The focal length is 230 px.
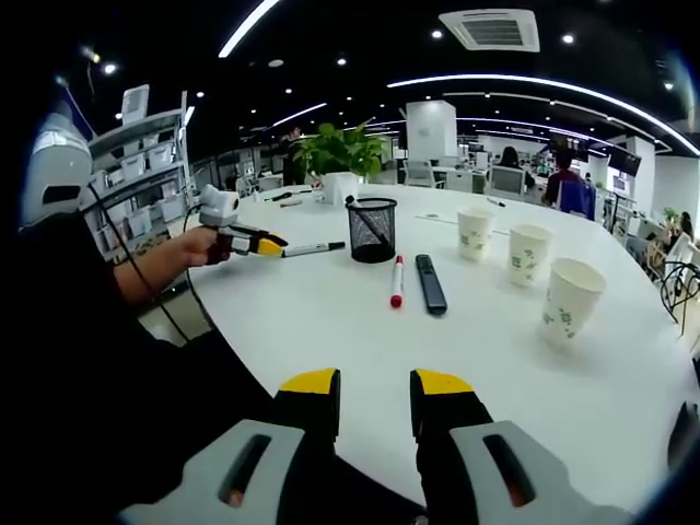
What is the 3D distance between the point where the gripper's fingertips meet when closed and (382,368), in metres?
0.08

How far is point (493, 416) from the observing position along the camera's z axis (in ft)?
0.44

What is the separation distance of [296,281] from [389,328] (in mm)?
178

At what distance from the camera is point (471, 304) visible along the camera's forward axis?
27.2cm

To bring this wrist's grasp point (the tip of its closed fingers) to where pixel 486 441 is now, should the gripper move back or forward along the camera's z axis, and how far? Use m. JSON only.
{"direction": "back", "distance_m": 0.079}

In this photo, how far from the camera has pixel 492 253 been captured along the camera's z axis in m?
0.41

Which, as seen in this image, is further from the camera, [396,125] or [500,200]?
[396,125]

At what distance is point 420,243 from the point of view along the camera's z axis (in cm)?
46.7

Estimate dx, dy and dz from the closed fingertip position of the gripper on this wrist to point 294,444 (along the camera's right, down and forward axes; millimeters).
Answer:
(-32, -3, -77)

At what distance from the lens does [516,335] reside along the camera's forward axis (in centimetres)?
21.0

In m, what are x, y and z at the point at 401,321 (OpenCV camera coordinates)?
(0.041, 0.061, 0.257)

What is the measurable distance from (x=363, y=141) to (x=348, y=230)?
16.77 inches

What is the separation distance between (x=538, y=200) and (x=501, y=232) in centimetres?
247.1

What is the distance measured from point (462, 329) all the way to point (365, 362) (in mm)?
112

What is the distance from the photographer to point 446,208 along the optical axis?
0.76 m

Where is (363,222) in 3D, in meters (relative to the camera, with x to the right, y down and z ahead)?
(-0.004, -0.072, 0.368)

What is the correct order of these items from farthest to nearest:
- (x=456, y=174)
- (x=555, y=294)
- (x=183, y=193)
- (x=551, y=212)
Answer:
1. (x=456, y=174)
2. (x=183, y=193)
3. (x=551, y=212)
4. (x=555, y=294)

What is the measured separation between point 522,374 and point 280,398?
20.7 centimetres

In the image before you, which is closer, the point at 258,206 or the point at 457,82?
the point at 258,206

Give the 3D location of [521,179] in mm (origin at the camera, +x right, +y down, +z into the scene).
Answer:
(1757, -990, 2043)

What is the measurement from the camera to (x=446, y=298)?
0.29 m

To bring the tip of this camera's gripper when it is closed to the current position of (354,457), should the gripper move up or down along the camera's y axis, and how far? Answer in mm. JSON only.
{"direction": "down", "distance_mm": 78}

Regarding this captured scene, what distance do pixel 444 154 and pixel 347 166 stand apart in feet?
14.93

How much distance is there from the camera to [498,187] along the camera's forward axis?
89.30 inches

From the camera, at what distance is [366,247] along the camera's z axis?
0.39 meters

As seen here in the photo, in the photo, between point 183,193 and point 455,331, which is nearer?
point 455,331

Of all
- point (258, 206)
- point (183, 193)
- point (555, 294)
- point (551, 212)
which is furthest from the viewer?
point (183, 193)
